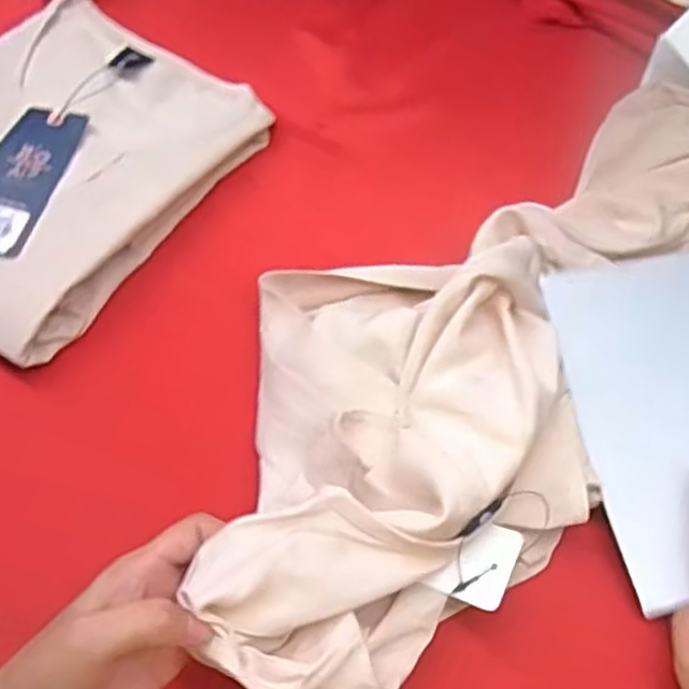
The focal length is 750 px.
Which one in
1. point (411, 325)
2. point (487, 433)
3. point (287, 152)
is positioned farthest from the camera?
point (287, 152)

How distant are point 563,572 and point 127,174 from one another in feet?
1.263

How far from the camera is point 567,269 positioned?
1.515 ft

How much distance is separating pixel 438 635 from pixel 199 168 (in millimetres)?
352

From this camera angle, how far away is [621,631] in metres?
0.394

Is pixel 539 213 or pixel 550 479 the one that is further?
pixel 539 213

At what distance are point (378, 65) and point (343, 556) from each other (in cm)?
42.8

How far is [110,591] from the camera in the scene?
1.166ft

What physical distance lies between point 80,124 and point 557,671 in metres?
0.476

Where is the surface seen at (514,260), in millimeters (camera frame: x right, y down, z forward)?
(101, -48, 435)

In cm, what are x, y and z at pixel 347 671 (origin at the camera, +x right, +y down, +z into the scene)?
(0.3, 15.5, 35.0)

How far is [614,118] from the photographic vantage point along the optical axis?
1.808ft

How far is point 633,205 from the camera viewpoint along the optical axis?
0.495 metres

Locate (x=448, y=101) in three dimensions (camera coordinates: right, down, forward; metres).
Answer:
(0.089, -0.196, 0.624)

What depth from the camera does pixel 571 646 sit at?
1.312 feet

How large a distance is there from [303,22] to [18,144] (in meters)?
0.247

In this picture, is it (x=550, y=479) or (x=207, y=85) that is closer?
(x=550, y=479)

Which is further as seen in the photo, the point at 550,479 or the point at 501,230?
the point at 501,230

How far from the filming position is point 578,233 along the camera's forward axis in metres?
0.476

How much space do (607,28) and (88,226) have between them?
43.0 cm

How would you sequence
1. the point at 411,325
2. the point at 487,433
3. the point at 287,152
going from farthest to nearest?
the point at 287,152, the point at 411,325, the point at 487,433

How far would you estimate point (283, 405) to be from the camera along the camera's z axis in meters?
0.451

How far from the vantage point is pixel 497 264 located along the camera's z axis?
1.401ft
